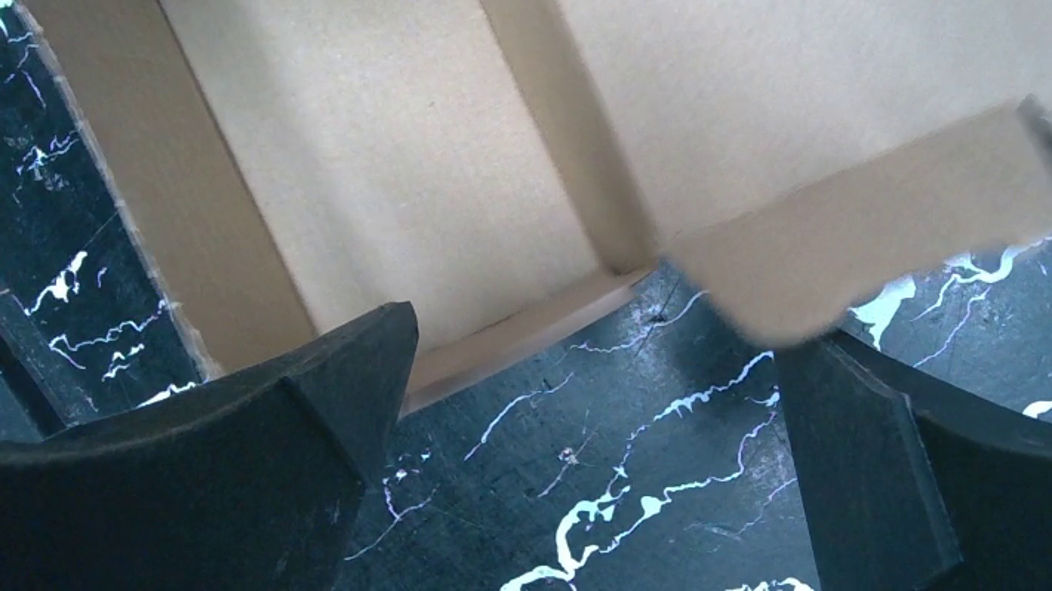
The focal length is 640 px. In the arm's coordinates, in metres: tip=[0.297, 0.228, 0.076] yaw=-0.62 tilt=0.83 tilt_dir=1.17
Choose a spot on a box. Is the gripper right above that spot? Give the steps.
Box: pixel (458, 94)
Going straight down, the gripper lands at: (627, 293)
Error right in the image ~ -0.055 m
Error up in the image ~ 0.060 m
Image right, in the arm's axes = (cos(yaw), sin(yaw)) = (cos(-0.62), sin(-0.62)) = (0.814, -0.581)
Image up, in the arm's axes = (-sin(yaw), cos(yaw)) = (0.581, 0.814)
Move = error right * image right + error up * image up = -0.055 * (0.814, -0.581) + 0.060 * (0.581, 0.814) = (-0.010, 0.081) m
New position = tip + move = (0.297, 0.228) + (-0.010, 0.081) = (0.287, 0.309) m
Length of the move = sqrt((-0.010)**2 + 0.081**2) = 0.082 m
Lined up (within 0.02 m)? 0.082 >= 0.02, so no
